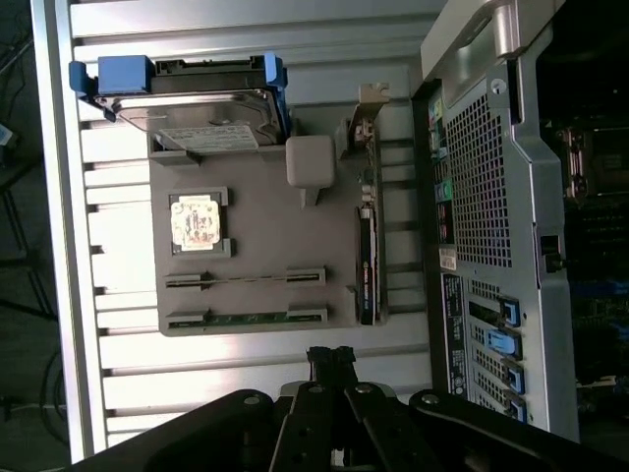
Prompt: Tell me which of the surface at (44, 303) and the CPU at (197, 222) is more distant from the lens.
Response: surface at (44, 303)

Prompt: Find the distance between the green stick at (247, 317) and the camera. (in millimetres) Digits only.
Response: 357

Prompt: Say the depth of the hard drive at (197, 104). (in millimetres) Digits only.
Response: 222

Prompt: Estimate depth: the surface at (111, 198). (in millimetres) Digits only.
Response: 370

Prompt: depth of the thin stick at (247, 281) relative to the metal bracket at (372, 94), how much more
(in millimetres) Digits only.
Response: 98

Prompt: Quick one: depth of the surface at (165, 198), in millimetres? Digits only.
Response: 360

Prompt: Tell me the distance between the green stick at (247, 317) and the surface at (453, 36). (in millimetres) Digits only.
Response: 275

Prompt: So how far away from us is the surface at (135, 372) in this picture, in millimetres? Digits only.
Response: 375

